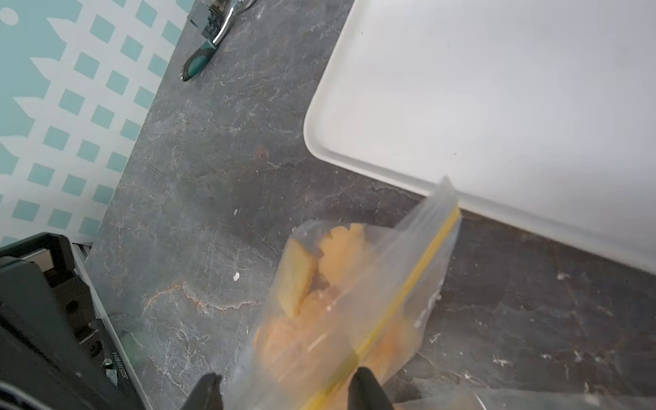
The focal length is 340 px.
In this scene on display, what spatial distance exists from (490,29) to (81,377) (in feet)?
0.88

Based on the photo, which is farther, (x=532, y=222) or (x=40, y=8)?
(x=40, y=8)

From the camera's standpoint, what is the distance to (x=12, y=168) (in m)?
0.46

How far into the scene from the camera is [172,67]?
504 millimetres

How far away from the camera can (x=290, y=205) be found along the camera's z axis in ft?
0.95

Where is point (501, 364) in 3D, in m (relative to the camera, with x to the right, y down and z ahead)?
(0.084, 0.074, 0.184)

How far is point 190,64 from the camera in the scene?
430 mm

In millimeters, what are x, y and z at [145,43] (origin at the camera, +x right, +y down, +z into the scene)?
(-317, -262, 557)

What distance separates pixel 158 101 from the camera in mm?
503

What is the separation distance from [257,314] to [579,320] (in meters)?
0.20

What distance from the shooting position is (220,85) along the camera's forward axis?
1.336 feet

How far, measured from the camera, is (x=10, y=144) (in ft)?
1.48

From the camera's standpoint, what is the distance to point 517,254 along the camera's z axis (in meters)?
0.19

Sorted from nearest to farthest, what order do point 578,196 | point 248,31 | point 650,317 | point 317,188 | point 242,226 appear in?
point 650,317 < point 578,196 < point 317,188 < point 242,226 < point 248,31

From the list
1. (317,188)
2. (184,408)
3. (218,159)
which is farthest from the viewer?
(218,159)

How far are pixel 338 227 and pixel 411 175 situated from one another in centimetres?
6.0

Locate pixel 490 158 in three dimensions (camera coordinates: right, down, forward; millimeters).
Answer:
(91, -25, 212)

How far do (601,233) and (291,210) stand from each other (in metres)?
0.19

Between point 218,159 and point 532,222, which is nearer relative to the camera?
point 532,222

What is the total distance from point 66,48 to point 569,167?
2.052ft

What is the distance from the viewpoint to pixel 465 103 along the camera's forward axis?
0.23 metres

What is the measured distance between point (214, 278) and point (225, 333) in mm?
51
